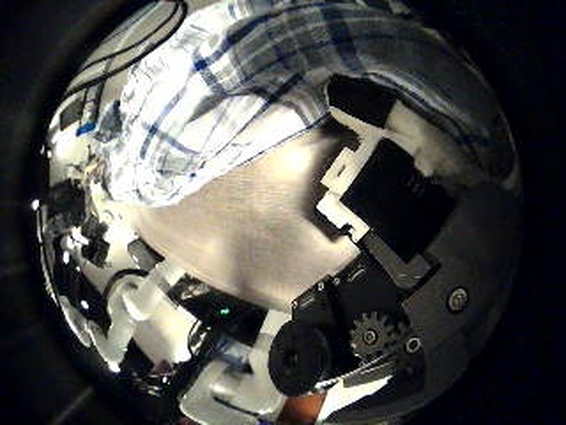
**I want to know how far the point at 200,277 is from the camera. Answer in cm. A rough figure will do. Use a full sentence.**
Seen from the camera, the point at 200,277 lies at a depth of 27 centimetres.

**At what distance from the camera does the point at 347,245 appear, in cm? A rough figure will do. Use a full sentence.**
From where the picture was taken, the point at 347,245 is about 11 centimetres away.

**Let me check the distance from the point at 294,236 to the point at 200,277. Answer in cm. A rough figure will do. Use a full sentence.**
The distance separating the point at 294,236 and the point at 200,277 is roughly 28 centimetres.

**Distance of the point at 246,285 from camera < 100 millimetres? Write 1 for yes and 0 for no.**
0

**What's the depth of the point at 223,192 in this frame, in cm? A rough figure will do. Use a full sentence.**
Seen from the camera, the point at 223,192 lies at a depth of 13 centimetres.

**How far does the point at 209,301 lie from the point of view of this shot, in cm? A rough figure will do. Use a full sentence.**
The estimated depth of the point at 209,301 from the camera is 48 centimetres.

